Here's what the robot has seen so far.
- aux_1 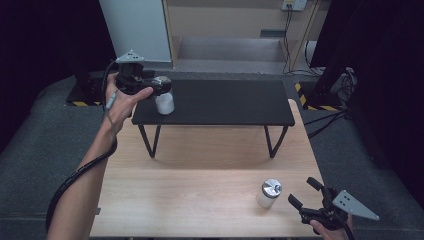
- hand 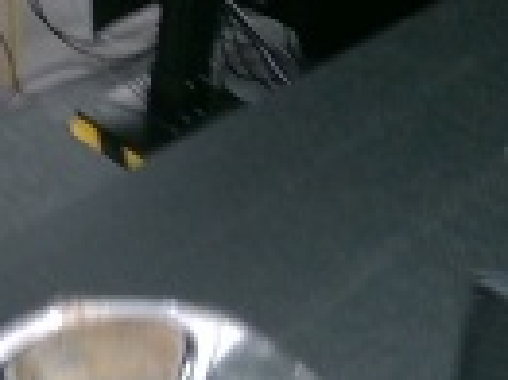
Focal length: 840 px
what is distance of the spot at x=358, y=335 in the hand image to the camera It's 308 mm away.
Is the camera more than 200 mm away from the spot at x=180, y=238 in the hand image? Yep.
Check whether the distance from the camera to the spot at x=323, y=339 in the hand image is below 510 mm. Yep.
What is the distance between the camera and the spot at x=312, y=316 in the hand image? Depth: 311 mm.
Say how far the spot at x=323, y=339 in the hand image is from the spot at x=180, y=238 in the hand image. 69 mm or so.
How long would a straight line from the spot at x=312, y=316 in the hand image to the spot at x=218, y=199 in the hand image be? Roughly 71 mm in a straight line.
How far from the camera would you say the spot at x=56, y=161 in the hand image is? It's 1798 mm away.
